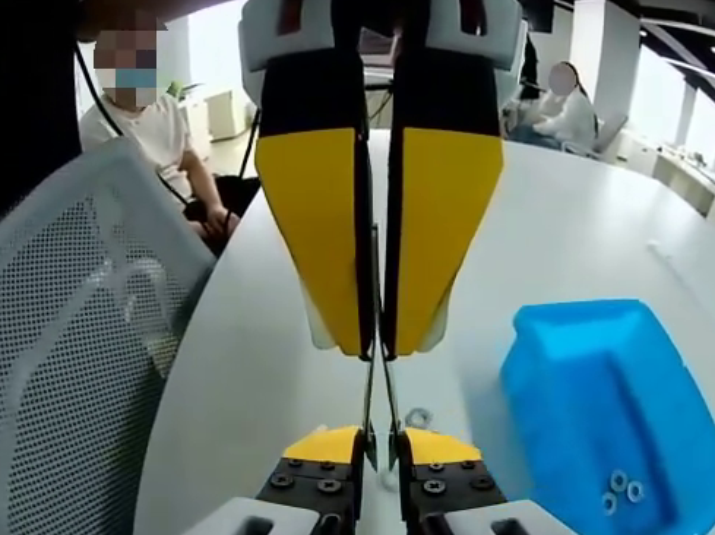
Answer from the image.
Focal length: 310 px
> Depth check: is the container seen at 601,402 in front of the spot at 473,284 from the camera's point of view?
Yep.
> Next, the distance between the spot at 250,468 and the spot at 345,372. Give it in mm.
84 millimeters.
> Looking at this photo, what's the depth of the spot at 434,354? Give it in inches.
7.6 inches.
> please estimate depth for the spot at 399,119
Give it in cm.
5.6 centimeters.
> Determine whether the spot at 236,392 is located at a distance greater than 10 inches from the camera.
Nope.
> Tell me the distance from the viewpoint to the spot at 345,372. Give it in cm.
18.4 centimeters.
